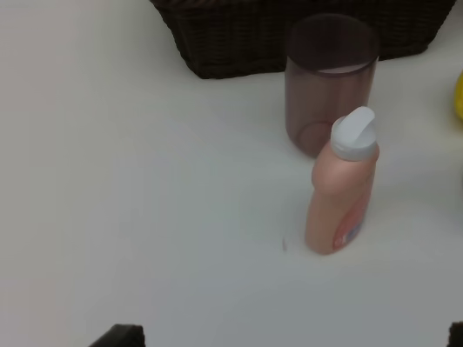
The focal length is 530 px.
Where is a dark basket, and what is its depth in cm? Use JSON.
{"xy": [227, 38], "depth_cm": 41.3}
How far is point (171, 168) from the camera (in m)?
0.393
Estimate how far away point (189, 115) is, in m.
0.425
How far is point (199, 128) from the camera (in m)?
0.418
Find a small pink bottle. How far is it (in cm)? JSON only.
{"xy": [343, 174], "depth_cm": 30.0}
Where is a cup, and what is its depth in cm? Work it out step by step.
Pixel: (332, 48)
Opposite edges: (286, 84), (370, 87)
Size in pixels = √((370 - 286)² + (87 - 84)²) = 84 px
Real size ≈ 5.6 cm
Distance from the camera = focal length · real size / size in pixels = 530 · 5.6 / 84 = 35.3 cm
